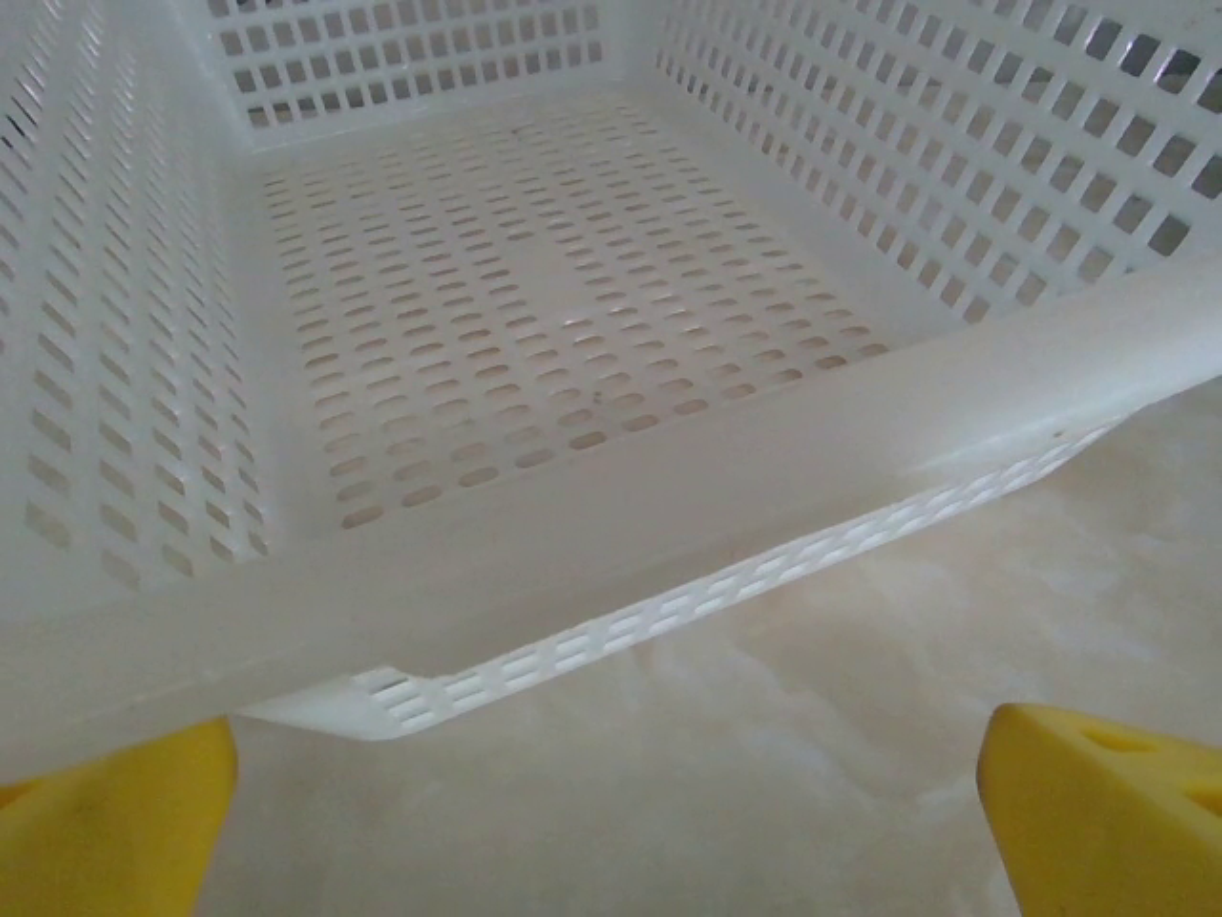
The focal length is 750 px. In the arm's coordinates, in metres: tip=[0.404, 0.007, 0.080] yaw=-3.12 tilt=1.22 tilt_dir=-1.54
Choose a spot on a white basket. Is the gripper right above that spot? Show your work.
White basket: at (575, 526)
Where the gripper would land: (604, 739)
Gap right in the picture ≈ -0.003 m
Gap up in the picture ≈ 0.005 m
Picture right, in the arm's axes = (cos(yaw), sin(yaw)) = (cos(-3.12), sin(-3.12)) = (-1.000, -0.022)
Picture up, in the arm's axes = (-sin(yaw), cos(yaw)) = (0.022, -1.000)
Move = gap right × picture right + gap up × picture up = -0.003 × (-1.000, -0.022) + 0.005 × (0.022, -1.000) = (0.003, -0.005) m
New position = tip + move = (0.404, 0.007) + (0.003, -0.005) = (0.407, 0.002) m
Length of the move = √(0.003² + (-0.005)²) = 0.006 m
Lined up (within 0.02 m)? 0.006 < 0.02, so yes
